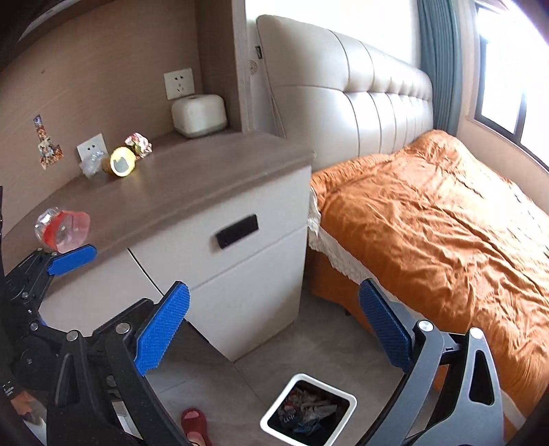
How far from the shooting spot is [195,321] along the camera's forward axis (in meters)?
0.394

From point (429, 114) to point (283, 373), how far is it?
2063mm

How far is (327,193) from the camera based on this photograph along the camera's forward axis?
2.256 feet

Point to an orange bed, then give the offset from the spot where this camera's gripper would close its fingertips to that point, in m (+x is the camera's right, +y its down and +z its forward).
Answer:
[428,213], offset (0.557, -0.080, 0.482)

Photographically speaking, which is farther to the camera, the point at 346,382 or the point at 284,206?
the point at 346,382

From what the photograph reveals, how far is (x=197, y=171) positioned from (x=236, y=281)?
8.91 inches

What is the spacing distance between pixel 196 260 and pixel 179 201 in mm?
110

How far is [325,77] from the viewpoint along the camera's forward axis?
542mm

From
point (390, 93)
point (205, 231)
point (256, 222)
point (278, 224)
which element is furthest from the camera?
point (390, 93)

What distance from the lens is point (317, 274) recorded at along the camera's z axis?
0.794 m

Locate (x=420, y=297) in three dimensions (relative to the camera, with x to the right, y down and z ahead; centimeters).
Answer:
(39.0, 19.3, 43.8)

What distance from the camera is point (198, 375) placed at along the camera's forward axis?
68.6 cm

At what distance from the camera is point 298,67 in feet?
1.639

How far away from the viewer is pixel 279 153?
13.41 inches

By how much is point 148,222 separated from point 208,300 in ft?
0.747

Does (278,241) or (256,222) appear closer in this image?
(256,222)

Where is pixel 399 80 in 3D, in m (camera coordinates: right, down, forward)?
(0.695, -0.801, 0.800)

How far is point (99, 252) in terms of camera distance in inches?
7.25
